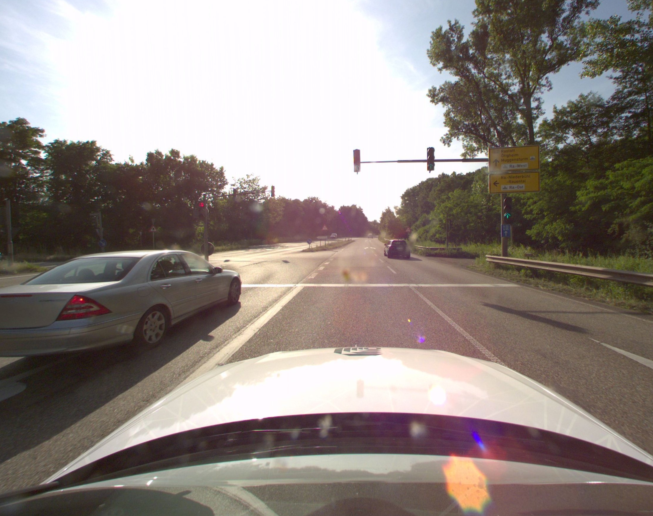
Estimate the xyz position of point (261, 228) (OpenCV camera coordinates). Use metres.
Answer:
(-12.75, -6.09, 59.02)

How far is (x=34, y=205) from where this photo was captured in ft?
129

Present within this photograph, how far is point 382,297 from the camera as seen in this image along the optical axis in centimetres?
741

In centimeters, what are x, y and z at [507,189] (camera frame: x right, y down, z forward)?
(894, -329, 1312)

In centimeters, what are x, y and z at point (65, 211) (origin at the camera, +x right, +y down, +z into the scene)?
(-3225, -592, 3886)

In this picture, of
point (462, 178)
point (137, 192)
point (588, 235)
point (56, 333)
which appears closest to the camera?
point (56, 333)

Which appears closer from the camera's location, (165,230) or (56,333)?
(56,333)

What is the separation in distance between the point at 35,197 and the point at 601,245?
61105mm

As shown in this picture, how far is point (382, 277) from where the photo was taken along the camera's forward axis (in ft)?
36.6

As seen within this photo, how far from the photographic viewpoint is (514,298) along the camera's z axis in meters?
6.93

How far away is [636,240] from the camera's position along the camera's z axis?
18026 mm

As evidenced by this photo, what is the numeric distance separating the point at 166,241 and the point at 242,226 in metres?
13.3

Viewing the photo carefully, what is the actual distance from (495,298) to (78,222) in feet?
158

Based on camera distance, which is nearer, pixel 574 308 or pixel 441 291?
pixel 574 308

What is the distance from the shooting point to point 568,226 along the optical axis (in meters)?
21.6

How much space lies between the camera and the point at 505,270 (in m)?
12.0

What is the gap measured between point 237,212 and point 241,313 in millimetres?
53411

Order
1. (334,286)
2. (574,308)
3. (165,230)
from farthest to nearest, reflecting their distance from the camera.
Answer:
(165,230), (334,286), (574,308)

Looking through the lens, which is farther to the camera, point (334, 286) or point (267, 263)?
point (267, 263)

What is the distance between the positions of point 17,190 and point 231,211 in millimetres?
26423

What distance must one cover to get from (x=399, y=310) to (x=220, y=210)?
5038cm

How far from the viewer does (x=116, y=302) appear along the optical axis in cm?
394

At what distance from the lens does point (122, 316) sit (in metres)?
4.01
